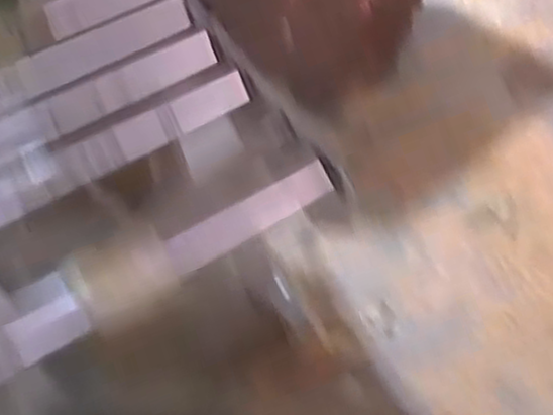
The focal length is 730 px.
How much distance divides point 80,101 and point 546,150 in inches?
38.70

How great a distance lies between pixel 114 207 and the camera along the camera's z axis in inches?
28.76

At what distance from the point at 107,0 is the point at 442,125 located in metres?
0.89

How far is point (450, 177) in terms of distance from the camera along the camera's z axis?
1.28 metres

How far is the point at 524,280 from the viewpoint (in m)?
1.11

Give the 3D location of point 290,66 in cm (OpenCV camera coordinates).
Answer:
(3.2, -28.9, 151.0)

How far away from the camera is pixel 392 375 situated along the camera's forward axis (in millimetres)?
1067

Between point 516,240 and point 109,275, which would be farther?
point 516,240

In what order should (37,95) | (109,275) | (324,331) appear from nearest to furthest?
1. (109,275)
2. (37,95)
3. (324,331)

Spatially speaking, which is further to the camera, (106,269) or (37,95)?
(37,95)

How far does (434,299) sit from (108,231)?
0.58 m

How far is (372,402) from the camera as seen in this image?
1041 mm

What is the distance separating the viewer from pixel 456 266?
3.777 feet

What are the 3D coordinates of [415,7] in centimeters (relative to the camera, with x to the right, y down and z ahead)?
(31.2, -44.9, 161.3)

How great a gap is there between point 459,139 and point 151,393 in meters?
0.71

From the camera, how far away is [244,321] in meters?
1.11

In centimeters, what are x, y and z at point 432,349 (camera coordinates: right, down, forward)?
(23.7, 21.6, 108.5)

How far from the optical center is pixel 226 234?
44.8cm

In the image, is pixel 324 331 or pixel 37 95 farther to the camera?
pixel 324 331

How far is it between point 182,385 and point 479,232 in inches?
20.81

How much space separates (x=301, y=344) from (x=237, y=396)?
119 mm

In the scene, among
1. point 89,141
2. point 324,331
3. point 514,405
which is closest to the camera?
point 89,141

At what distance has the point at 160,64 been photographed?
56.1cm
